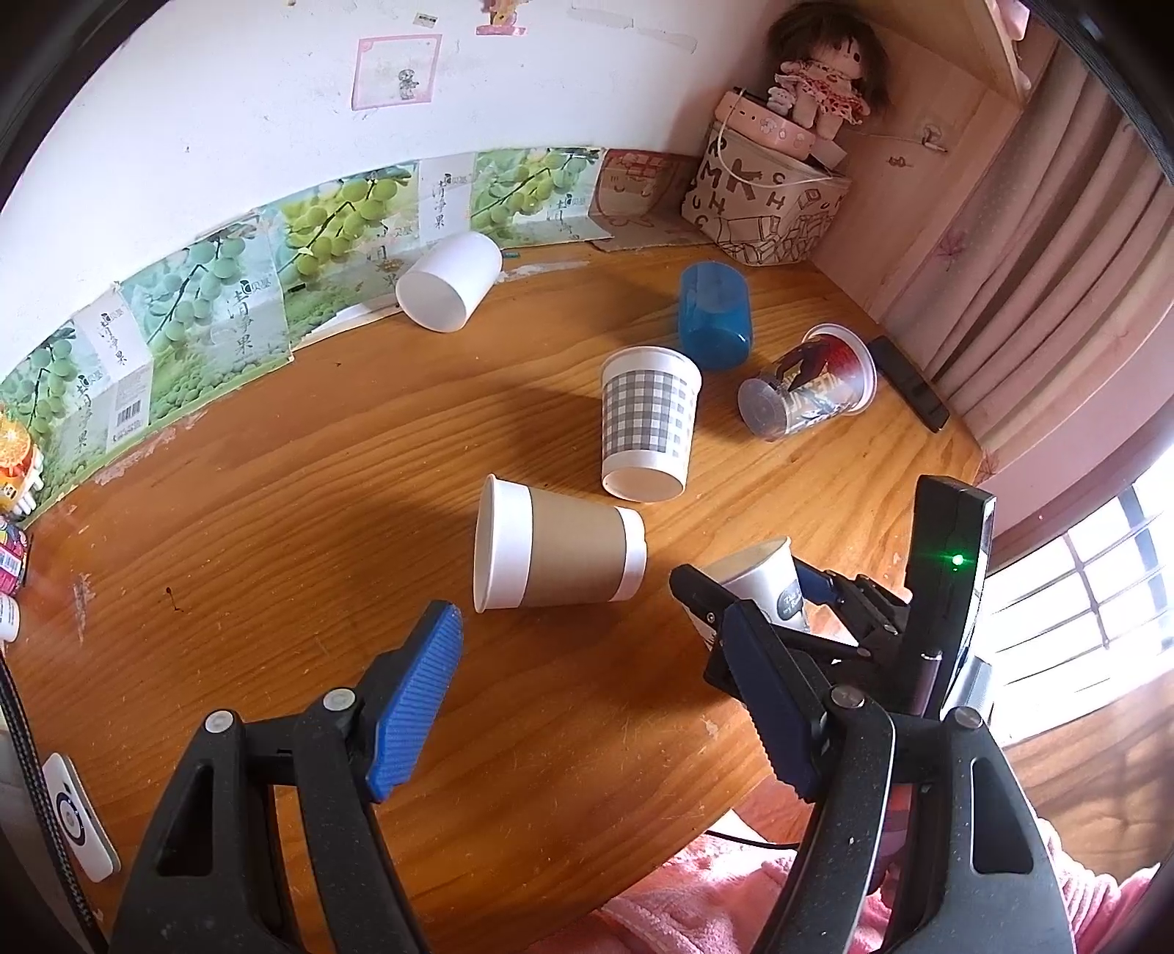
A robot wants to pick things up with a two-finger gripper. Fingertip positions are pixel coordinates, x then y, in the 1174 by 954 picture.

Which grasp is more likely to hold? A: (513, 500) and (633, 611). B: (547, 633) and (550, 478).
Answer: B

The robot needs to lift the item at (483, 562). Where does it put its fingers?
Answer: [[547, 476], [557, 636]]

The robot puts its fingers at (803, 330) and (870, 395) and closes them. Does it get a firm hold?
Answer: No

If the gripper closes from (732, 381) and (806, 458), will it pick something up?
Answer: No

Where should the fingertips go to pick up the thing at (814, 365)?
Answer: [[776, 349], [843, 421]]

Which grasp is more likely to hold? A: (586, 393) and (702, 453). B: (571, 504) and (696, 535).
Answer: A

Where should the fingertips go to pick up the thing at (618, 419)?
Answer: [[587, 412], [701, 440]]

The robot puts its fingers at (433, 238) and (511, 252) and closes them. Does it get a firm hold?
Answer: No

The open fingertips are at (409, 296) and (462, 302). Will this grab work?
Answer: No

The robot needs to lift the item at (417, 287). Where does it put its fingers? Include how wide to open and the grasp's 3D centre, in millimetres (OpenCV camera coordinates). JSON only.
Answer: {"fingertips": [[390, 293], [484, 307]], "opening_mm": 83, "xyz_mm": [-124, -155, 328]}

